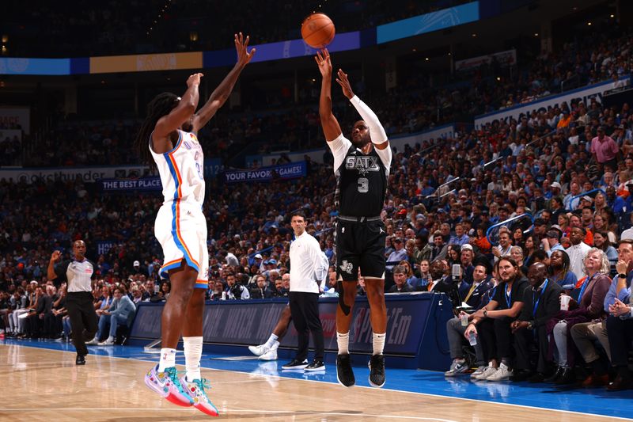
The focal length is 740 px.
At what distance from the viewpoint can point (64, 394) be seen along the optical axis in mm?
7332

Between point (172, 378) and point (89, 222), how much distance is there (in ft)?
98.8

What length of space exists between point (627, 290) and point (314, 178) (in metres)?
22.7

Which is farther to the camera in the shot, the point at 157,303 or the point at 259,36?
the point at 259,36

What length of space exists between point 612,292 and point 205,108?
4.73 metres

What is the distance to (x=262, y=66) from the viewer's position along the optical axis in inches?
1535

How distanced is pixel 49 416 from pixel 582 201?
929 cm

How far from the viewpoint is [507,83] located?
28.3 meters

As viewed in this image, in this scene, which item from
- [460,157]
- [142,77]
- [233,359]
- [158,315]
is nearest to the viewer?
[233,359]

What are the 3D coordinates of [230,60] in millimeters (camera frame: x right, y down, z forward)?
(-4377, -7665, 37500)

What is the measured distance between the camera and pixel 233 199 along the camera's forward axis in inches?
1262

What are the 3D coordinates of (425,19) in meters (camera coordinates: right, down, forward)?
(4.69, -8.26, 31.73)

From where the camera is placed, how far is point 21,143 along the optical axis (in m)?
39.2

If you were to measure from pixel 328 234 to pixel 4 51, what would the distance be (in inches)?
1086

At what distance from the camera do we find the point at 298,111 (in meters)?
37.7

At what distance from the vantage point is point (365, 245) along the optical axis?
675 centimetres

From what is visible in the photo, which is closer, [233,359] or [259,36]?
[233,359]

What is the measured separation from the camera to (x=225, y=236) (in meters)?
27.9

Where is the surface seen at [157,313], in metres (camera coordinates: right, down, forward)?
(-3.66, 2.37, 16.97)

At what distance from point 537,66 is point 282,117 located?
14.5 metres

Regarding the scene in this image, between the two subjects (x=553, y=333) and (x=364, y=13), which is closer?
(x=553, y=333)

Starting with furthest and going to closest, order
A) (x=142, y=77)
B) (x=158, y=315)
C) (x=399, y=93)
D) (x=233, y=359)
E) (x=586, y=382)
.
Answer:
(x=142, y=77) → (x=399, y=93) → (x=158, y=315) → (x=233, y=359) → (x=586, y=382)

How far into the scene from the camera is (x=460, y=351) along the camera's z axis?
934 centimetres
